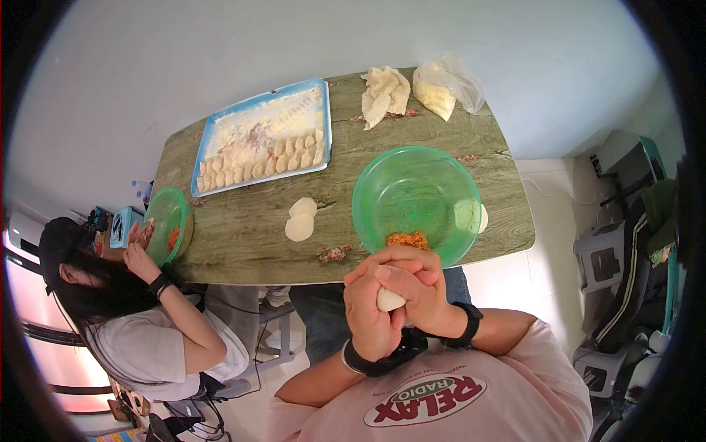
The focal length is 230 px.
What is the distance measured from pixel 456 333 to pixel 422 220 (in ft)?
0.858

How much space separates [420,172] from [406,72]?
0.361 metres

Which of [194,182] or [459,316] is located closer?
[459,316]

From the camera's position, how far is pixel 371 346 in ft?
0.655

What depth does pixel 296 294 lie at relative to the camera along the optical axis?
566mm

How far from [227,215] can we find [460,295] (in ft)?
2.076

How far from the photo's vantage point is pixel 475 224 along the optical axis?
354 mm

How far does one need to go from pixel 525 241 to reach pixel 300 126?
62.8 cm

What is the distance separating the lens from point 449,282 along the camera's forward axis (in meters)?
0.515

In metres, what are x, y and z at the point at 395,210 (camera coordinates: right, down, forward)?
(0.097, -0.004, 0.460)

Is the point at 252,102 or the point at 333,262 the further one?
the point at 252,102

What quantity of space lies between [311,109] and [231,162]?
0.268 meters

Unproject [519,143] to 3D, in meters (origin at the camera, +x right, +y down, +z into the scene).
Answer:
(1.038, -0.417, 1.037)

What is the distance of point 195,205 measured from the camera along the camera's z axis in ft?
1.829

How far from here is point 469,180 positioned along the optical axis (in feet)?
1.221

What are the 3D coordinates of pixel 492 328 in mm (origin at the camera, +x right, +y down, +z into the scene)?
(186, 151, 220)

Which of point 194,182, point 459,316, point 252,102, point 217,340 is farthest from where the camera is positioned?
point 252,102

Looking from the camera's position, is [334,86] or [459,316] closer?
[459,316]

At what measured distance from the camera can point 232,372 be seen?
0.492 m

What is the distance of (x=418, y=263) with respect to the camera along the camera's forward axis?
20.6cm

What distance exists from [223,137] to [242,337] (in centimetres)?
62.3

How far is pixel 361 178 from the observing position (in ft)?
1.327

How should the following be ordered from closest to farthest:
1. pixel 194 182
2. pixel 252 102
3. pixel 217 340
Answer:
pixel 217 340 < pixel 194 182 < pixel 252 102
